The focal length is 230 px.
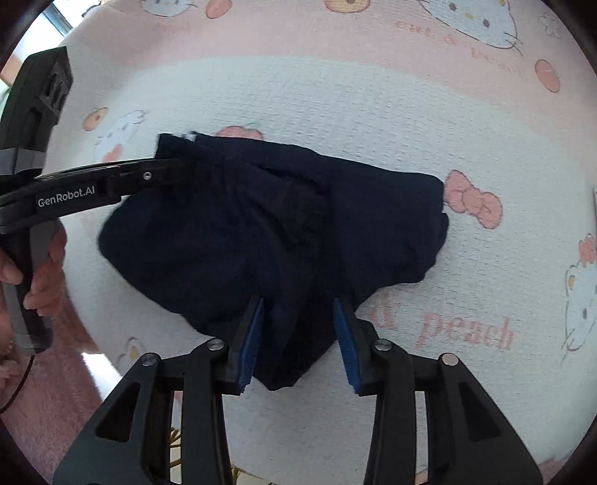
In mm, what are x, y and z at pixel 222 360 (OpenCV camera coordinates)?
(-28, 41, 75)

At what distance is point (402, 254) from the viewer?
0.433 ft

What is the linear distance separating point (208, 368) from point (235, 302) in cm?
7.4

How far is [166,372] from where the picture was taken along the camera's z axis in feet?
0.221

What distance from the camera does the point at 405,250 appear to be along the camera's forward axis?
0.432 ft

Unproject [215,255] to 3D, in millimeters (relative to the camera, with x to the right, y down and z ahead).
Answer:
(-55, 4, 146)

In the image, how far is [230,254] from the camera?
144 millimetres

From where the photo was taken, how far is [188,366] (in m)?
0.066

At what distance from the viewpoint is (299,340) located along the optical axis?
134mm

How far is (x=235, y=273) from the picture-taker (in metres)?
0.141

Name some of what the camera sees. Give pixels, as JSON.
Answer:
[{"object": "garment", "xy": [261, 224]}]

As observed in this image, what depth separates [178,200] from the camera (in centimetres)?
15.6
